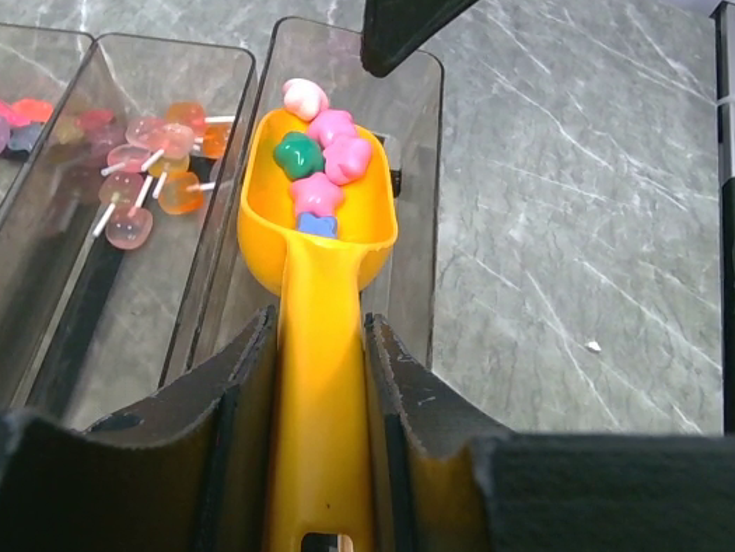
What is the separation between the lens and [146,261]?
281 mm

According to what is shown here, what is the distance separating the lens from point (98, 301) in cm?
26.4

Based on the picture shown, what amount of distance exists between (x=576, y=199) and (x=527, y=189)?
0.034 meters

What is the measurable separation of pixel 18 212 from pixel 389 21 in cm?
21.6

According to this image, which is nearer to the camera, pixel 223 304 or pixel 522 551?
pixel 522 551

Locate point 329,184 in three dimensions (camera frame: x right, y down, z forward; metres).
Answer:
(-0.017, -0.040, 0.237)

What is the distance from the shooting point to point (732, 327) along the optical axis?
32.8 cm

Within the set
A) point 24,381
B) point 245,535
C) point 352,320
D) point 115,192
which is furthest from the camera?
point 115,192

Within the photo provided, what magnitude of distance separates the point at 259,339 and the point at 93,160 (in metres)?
0.245

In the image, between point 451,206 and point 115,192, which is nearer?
point 115,192

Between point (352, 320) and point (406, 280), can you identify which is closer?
point (352, 320)

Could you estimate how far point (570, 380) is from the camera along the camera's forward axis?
289 millimetres

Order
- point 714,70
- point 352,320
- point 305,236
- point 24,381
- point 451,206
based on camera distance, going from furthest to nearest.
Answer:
point 714,70
point 451,206
point 24,381
point 305,236
point 352,320

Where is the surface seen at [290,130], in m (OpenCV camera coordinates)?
(-0.036, -0.067, 0.252)

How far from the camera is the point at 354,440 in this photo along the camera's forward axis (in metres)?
0.116

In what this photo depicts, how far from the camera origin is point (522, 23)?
0.471 metres

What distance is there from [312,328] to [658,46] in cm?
49.6

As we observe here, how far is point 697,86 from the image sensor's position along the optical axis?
1.528ft

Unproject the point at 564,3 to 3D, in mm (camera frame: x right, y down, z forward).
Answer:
(183, -252, 503)

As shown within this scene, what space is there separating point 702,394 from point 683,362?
0.061 feet

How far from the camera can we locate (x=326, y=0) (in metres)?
0.439

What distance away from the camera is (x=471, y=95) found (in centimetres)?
40.3

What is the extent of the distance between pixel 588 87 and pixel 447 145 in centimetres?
15.1
